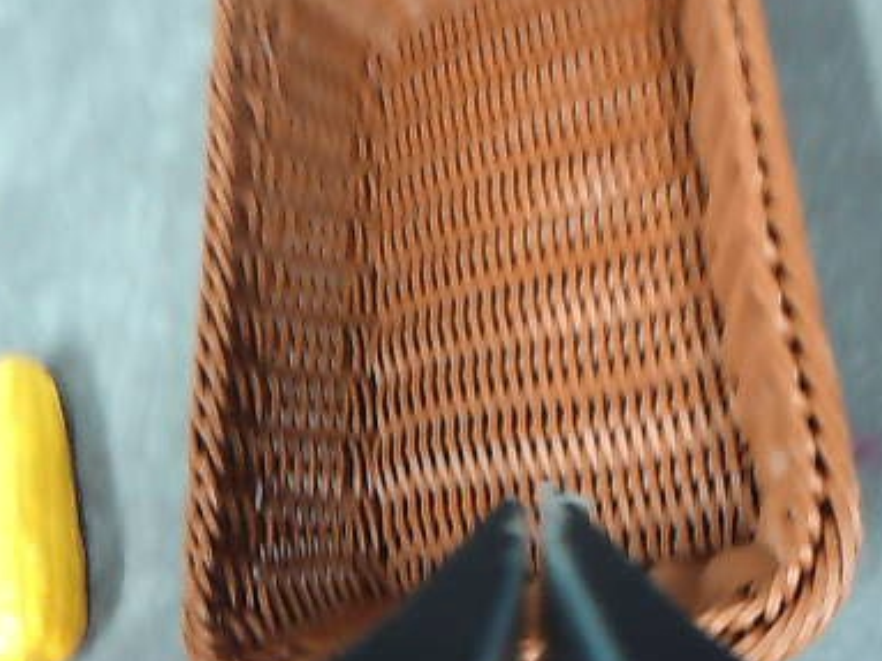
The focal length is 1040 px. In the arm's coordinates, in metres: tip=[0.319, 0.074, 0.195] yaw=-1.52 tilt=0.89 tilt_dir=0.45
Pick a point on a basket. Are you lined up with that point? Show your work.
Basket: at (507, 263)
Spot straight below the gripper: (775, 639)
Gap right in the image ~ -0.092 m
Gap up in the image ~ 0.135 m
Image right, in the arm's axes = (cos(yaw), sin(yaw)) = (cos(-1.52), sin(-1.52)) = (0.051, -0.999)
Image up, in the arm's axes = (-sin(yaw), cos(yaw)) = (0.999, 0.051)
Move = gap right * image right + gap up * image up = -0.092 * (0.051, -0.999) + 0.135 * (0.999, 0.051) = (0.130, 0.099) m
Goal = tip + move = (0.319, 0.074) + (0.130, 0.099) = (0.449, 0.173) m
Distance to move = sqrt(0.130**2 + 0.099**2) = 0.163 m
Lined up (within 0.02 m)? 0.163 >= 0.02, so no
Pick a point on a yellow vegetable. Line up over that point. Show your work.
Yellow vegetable: at (19, 604)
Spot straight below the gripper: (775, 639)
Gap right in the image ~ -0.276 m
Gap up in the image ~ 0.028 m
Image right, in the arm's axes = (cos(yaw), sin(yaw)) = (cos(-1.52), sin(-1.52)) = (0.051, -0.999)
Image up, in the arm's axes = (-sin(yaw), cos(yaw)) = (0.999, 0.051)
Move = gap right * image right + gap up * image up = -0.276 * (0.051, -0.999) + 0.028 * (0.999, 0.051) = (0.014, 0.277) m
Goal = tip + move = (0.319, 0.074) + (0.014, 0.277) = (0.333, 0.351) m
Distance to move = sqrt(0.014**2 + 0.277**2) = 0.277 m
Lined up before moving (within 0.02 m)? 0.277 >= 0.02, so no
